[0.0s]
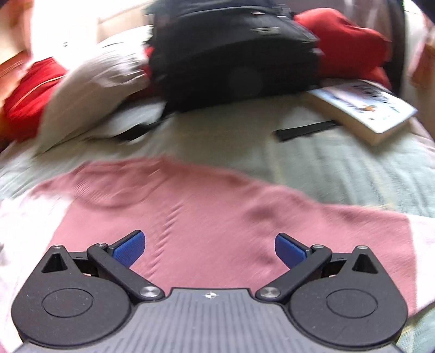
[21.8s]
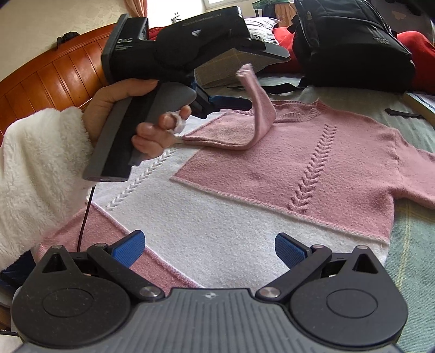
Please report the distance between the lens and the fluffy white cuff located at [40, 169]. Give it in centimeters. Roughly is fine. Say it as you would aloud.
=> Fourteen centimetres.
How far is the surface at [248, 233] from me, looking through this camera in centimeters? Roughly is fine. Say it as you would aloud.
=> Nineteen centimetres.
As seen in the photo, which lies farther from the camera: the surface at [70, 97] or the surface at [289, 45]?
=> The surface at [70, 97].
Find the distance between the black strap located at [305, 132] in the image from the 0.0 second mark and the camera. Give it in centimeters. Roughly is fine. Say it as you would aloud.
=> Twenty-nine centimetres.
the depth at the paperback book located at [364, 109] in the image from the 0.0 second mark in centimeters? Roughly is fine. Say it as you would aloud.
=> Twenty-eight centimetres.
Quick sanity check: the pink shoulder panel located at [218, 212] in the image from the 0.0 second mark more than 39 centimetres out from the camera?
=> No.
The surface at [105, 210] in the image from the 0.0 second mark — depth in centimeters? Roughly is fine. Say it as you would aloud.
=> Twenty-four centimetres.
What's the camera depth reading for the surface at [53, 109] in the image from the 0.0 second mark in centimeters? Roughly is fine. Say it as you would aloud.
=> Forty-four centimetres.
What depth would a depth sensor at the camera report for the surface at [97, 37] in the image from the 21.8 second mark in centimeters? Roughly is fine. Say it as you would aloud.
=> Ninety-nine centimetres.
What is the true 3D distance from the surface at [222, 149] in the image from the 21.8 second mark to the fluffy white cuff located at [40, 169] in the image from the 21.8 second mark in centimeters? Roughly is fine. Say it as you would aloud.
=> Twenty-four centimetres.
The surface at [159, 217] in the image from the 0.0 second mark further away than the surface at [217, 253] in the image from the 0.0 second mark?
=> Yes.
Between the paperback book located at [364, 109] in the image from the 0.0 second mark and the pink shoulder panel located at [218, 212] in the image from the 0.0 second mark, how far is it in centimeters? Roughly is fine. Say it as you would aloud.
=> Thirty-five centimetres.
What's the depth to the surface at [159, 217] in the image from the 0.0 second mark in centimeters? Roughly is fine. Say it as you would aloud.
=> Twenty-two centimetres.
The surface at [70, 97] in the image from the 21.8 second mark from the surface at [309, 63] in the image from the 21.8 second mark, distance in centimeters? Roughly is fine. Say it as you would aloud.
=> One hundred thirty-one centimetres.
